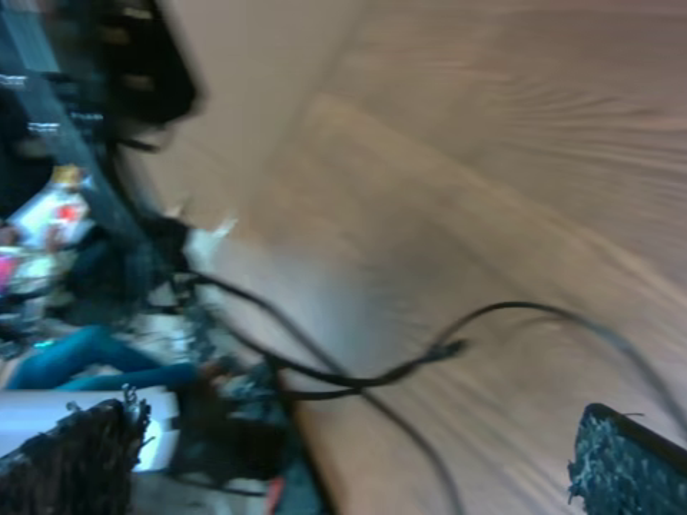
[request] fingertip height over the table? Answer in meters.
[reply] 0.301
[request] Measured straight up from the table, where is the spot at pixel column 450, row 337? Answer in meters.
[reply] 0.000
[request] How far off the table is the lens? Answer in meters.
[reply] 0.372
